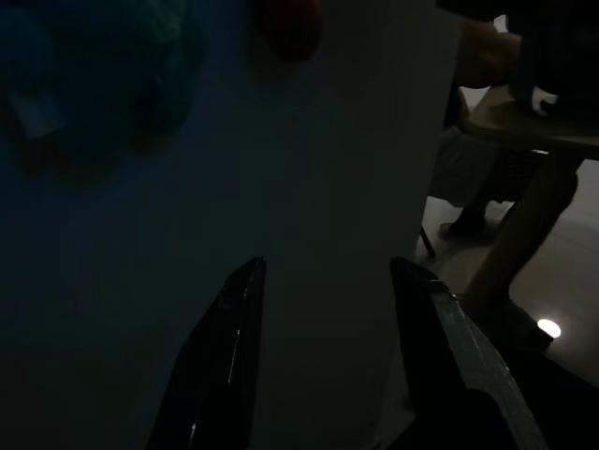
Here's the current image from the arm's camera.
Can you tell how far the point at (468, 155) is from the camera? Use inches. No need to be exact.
35in, roughly.
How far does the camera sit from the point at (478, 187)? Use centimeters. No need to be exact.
Around 92cm.
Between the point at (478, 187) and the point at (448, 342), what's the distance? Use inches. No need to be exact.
I'd say 37in.
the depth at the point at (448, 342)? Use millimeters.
Around 73mm.
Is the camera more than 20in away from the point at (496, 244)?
Yes.
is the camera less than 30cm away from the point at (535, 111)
No.
